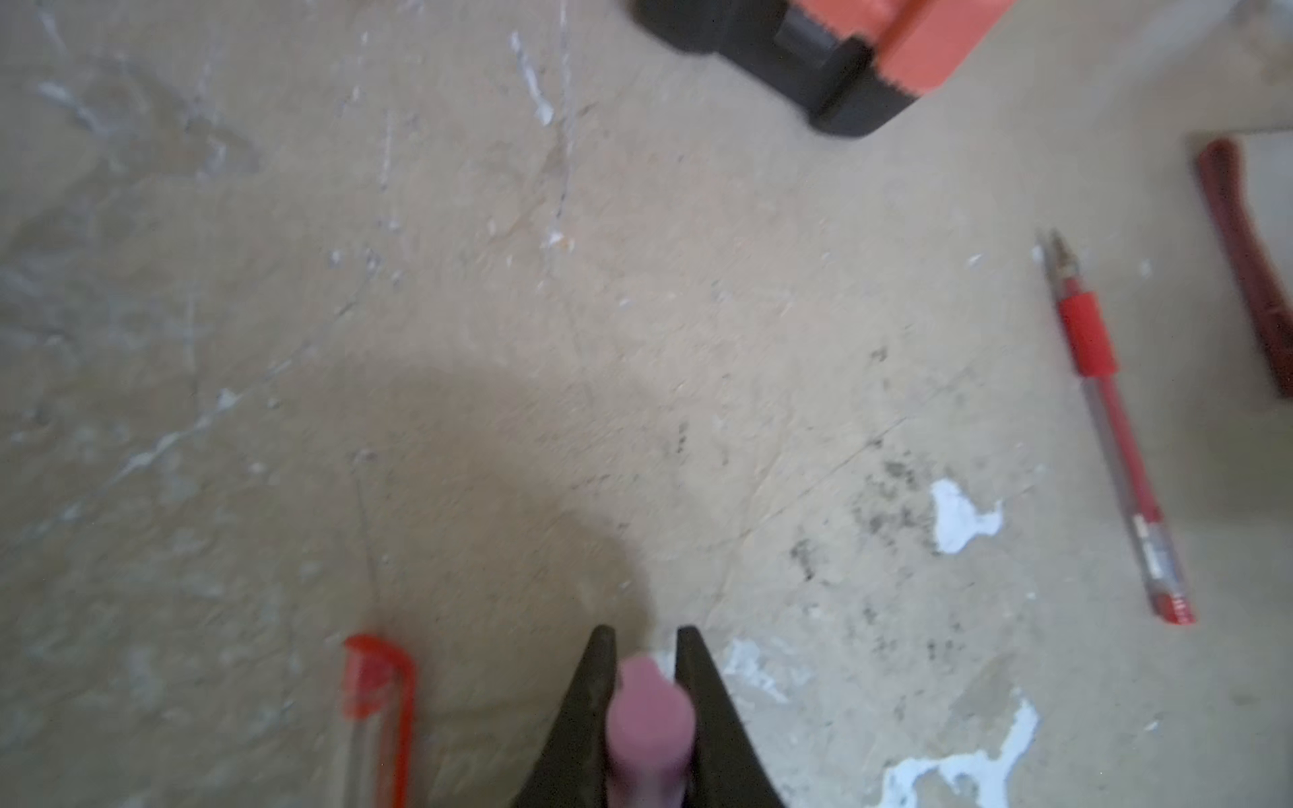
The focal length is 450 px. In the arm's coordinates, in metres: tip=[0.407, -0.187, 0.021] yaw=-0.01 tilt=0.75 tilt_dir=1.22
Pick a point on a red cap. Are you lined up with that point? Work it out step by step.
Red cap: at (378, 671)
Where the gripper would land if lowered straight down: (626, 647)
Error right in the image ≈ -0.049 m
Error up in the image ≈ 0.002 m
Image right, in the arm's axes = (cos(yaw), sin(yaw)) = (cos(-0.01), sin(-0.01)) = (1.000, -0.010)
Image up, in the arm's axes = (-sin(yaw), cos(yaw)) = (0.010, 1.000)
Move = error right × image right + error up × image up = -0.049 × (1.000, -0.010) + 0.002 × (0.010, 1.000) = (-0.049, 0.002) m
New position = tip + move = (0.407, -0.187) + (-0.049, 0.002) = (0.358, -0.185) m
Distance to move = √((-0.049)² + 0.002²) = 0.049 m
Lined up (within 0.02 m)? 0.049 ≥ 0.02, so no
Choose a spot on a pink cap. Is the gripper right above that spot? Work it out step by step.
Pink cap: at (648, 722)
Where the gripper would land if lowered straight down: (626, 647)
Error right in the image ≈ -0.008 m (as if seen from straight overhead; perspective puts the point's pixel right of the landing spot)
Error up in the image ≈ 0.001 m
Image right, in the arm's axes = (cos(yaw), sin(yaw)) = (cos(-0.01), sin(-0.01)) = (1.000, -0.010)
Image up, in the arm's axes = (-sin(yaw), cos(yaw)) = (0.010, 1.000)
Move = error right × image right + error up × image up = -0.008 × (1.000, -0.010) + 0.001 × (0.010, 1.000) = (-0.008, 0.001) m
New position = tip + move = (0.407, -0.187) + (-0.008, 0.001) = (0.399, -0.186) m
Distance to move = √((-0.008)² + 0.001²) = 0.008 m
Lined up (within 0.02 m)? 0.008 < 0.02, so yes
